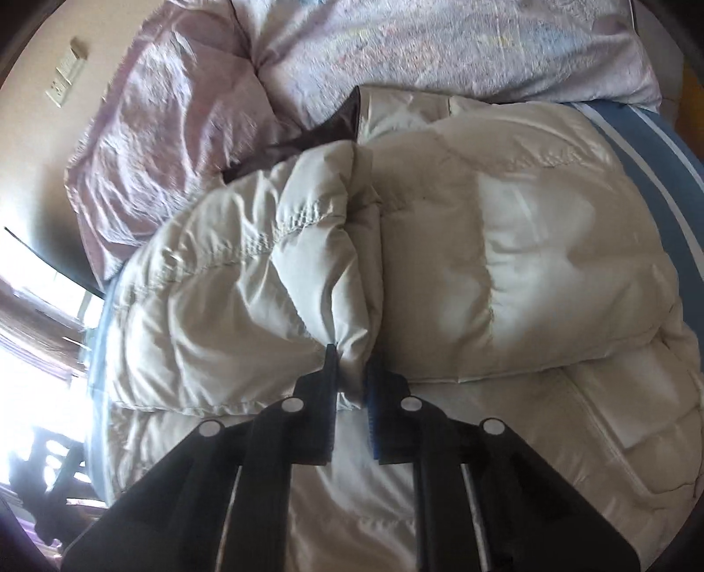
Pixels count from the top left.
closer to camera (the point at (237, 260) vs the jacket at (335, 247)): jacket at (335, 247)
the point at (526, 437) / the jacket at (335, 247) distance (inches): 4
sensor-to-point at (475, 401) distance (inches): 4
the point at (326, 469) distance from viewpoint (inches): 4
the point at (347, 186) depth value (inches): 5
